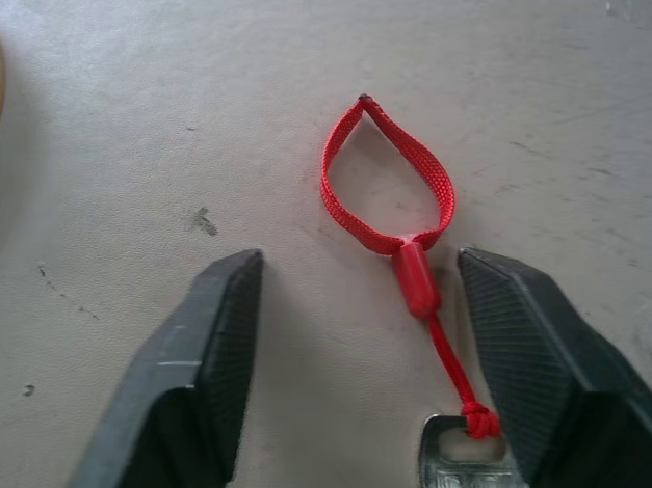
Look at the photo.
**Question:** From the camera, how far is the point at (64, 396)? In m, please. Number only.
**Answer:** 0.092

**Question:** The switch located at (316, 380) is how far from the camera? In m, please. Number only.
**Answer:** no switch in this image

